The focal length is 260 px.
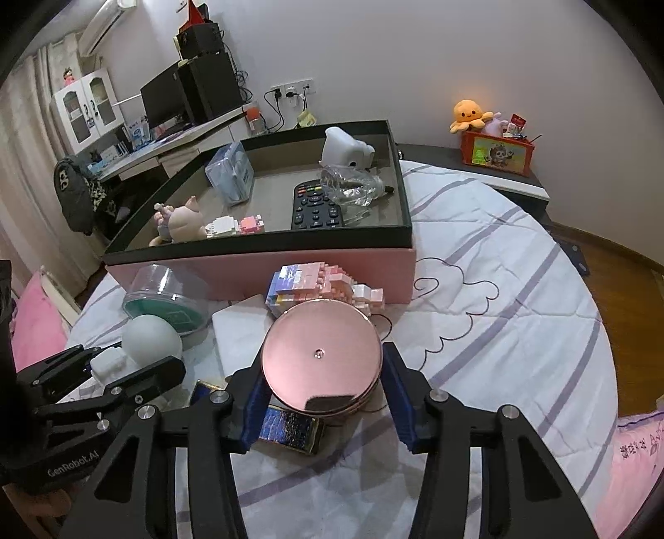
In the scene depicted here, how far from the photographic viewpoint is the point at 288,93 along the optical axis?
3.414 feet

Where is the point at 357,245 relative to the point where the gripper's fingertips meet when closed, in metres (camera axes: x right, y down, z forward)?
(0.015, -0.056, 0.000)

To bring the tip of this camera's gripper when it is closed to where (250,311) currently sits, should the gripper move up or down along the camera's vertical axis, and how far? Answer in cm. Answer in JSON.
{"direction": "up", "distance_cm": 2.0}

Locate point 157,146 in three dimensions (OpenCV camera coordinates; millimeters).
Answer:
(-918, -749, 1011)

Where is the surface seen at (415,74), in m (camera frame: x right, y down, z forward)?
(0.405, -0.960, 0.819)

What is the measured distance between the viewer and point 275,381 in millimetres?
84

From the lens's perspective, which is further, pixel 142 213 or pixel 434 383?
pixel 142 213

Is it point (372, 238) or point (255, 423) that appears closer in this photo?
point (255, 423)

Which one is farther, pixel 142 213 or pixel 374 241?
pixel 142 213

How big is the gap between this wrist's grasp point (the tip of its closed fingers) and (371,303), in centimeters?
3.4

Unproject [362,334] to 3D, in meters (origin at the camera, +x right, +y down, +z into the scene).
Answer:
(0.012, 0.018, 0.089)

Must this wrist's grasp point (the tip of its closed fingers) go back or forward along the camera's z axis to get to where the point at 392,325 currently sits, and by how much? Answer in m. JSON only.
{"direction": "forward", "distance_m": 0.021}

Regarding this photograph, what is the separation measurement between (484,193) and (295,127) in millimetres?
1308

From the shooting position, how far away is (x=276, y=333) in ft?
0.306

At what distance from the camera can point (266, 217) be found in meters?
0.249

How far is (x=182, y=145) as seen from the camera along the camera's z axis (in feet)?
3.003

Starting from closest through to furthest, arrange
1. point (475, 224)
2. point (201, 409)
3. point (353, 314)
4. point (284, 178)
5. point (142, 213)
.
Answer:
point (201, 409)
point (353, 314)
point (475, 224)
point (142, 213)
point (284, 178)

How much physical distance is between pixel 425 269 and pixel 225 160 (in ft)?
0.753

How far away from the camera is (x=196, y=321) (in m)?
0.161

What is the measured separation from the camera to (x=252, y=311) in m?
0.153

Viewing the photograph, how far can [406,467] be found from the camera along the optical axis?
95mm

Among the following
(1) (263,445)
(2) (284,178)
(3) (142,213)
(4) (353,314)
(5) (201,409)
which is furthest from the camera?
(2) (284,178)

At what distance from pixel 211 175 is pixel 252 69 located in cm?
131.9

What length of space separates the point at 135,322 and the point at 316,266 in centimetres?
11.3

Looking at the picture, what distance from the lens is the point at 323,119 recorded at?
1.151 meters

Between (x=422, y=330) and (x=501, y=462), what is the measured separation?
10.0 cm

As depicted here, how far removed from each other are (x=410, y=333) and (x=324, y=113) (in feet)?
4.417
